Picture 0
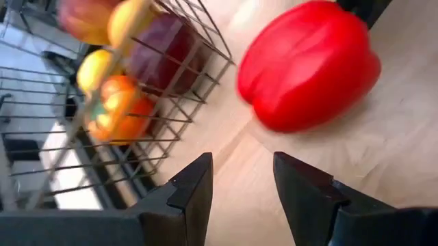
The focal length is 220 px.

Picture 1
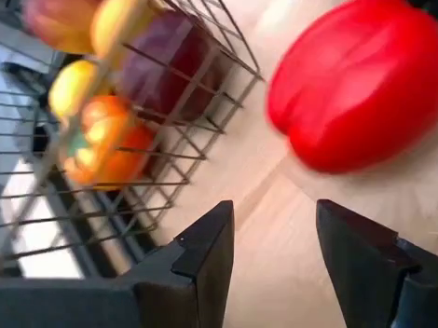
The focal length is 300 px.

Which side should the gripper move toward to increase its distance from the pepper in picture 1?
Left
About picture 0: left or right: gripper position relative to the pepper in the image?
Left
